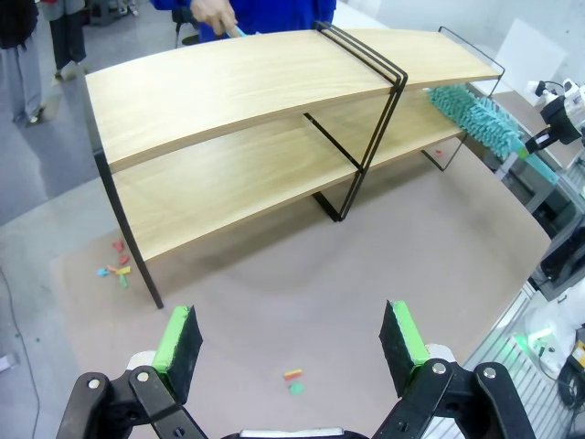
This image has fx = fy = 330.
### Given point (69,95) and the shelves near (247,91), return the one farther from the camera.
Point (69,95)

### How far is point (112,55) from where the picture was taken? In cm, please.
236.9 cm

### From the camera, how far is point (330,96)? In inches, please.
15.4 in

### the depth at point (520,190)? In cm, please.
230.6 cm

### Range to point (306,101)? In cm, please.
37.7 cm

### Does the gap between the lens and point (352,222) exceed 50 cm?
Yep

